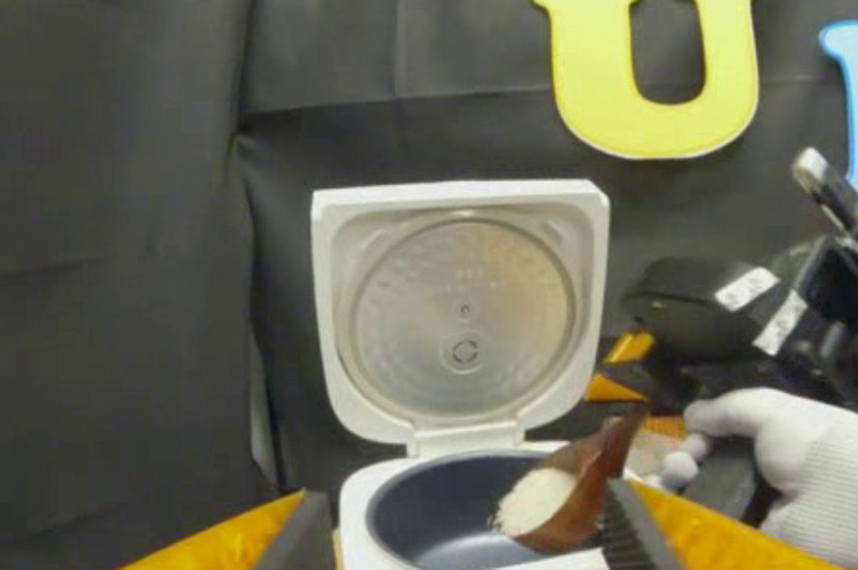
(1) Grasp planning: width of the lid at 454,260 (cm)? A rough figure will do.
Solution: 25 cm
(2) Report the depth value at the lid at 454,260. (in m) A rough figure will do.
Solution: 0.51 m
